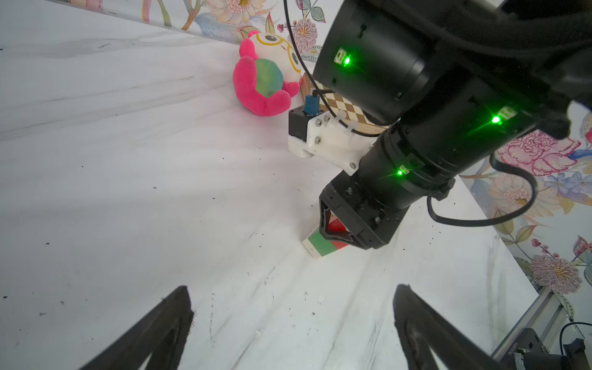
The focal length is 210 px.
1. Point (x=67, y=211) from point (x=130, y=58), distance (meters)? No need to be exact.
0.25 m
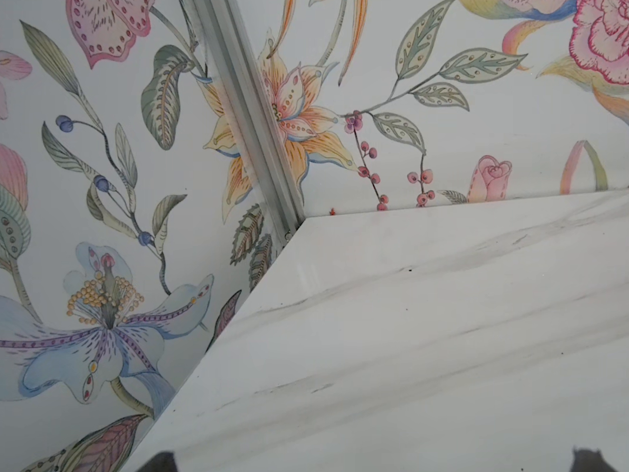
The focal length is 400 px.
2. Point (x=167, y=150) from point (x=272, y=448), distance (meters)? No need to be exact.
0.29 m
